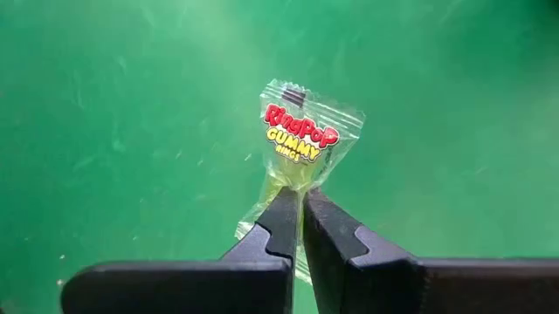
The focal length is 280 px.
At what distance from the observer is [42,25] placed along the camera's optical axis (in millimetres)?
253

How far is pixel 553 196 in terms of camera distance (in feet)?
0.634

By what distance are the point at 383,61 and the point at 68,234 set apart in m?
0.304

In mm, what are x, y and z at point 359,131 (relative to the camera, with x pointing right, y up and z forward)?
(60, 18, 210)

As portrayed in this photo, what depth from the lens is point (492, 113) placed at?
0.198m

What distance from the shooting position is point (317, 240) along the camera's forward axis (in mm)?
81

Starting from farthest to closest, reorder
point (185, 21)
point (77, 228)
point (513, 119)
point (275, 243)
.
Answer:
point (77, 228), point (185, 21), point (513, 119), point (275, 243)

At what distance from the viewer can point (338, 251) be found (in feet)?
0.208

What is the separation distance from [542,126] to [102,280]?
261 millimetres

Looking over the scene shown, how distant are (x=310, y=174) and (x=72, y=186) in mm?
248

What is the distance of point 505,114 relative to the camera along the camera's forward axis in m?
0.197

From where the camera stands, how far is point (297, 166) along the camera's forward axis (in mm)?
102

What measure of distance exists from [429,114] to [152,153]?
0.220 m

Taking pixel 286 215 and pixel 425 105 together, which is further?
pixel 425 105

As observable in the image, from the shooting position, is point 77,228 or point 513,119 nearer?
point 513,119

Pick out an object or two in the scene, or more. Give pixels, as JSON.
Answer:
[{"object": "clear-wrapped candy", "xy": [300, 143]}]

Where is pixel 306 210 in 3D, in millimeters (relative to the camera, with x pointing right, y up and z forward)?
(9, -18, 92)

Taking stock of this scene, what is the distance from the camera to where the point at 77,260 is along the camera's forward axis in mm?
253
